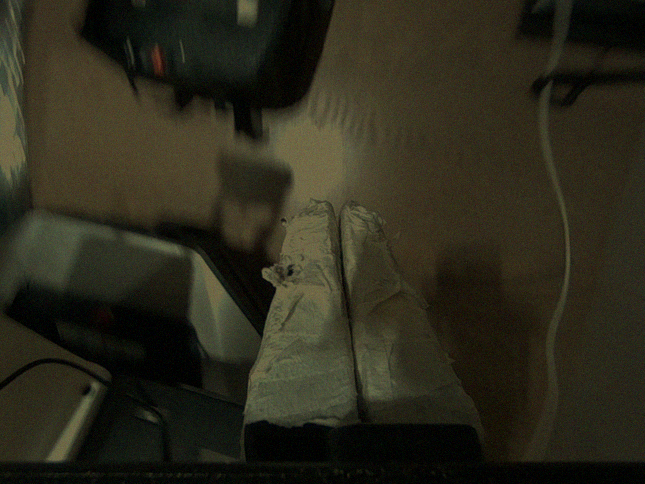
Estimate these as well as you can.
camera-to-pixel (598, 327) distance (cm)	69.9
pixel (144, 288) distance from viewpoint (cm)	54.7
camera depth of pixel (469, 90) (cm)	72.2
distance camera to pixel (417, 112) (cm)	73.5
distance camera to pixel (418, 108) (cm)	73.4
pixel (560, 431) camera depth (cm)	75.1
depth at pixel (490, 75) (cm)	71.6
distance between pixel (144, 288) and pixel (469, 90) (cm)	58.9
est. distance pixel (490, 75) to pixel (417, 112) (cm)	12.6
